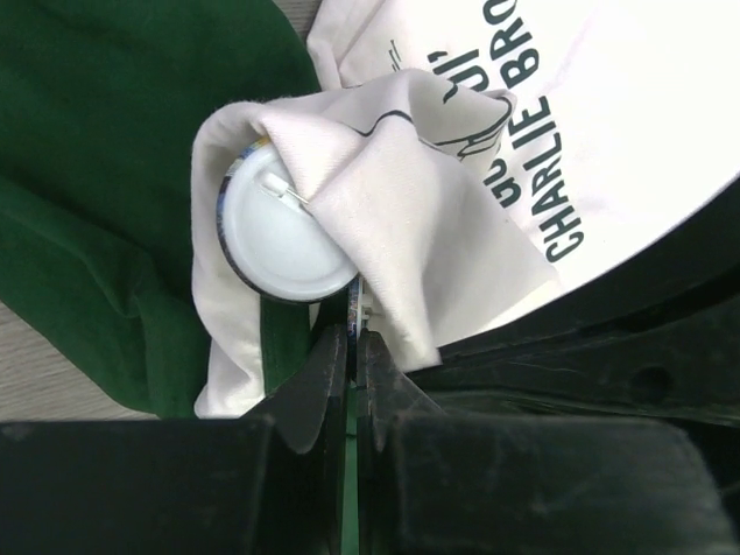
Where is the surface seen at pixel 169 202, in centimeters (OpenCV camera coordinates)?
(-8.7, -3.3, 21.7)

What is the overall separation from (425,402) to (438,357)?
0.06 meters

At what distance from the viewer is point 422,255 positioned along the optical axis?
140 millimetres

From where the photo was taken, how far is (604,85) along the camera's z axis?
312 millimetres

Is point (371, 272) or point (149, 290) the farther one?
point (149, 290)

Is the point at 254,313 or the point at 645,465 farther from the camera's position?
the point at 254,313

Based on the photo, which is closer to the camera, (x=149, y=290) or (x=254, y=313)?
(x=254, y=313)

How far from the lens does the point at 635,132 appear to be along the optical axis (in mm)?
331

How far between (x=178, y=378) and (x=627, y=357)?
0.17 meters

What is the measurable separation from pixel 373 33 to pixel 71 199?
0.510 ft

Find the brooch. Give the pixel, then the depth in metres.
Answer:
(277, 237), 0.121 metres

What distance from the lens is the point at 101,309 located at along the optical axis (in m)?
0.21

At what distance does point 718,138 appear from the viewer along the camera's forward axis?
0.37 m

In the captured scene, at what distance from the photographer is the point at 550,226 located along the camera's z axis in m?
0.31

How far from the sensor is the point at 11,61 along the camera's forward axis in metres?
0.18

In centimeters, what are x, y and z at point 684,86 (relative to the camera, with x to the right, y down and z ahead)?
(21.3, -12.9, 34.3)

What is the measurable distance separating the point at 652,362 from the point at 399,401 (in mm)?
53

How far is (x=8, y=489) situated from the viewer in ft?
0.10
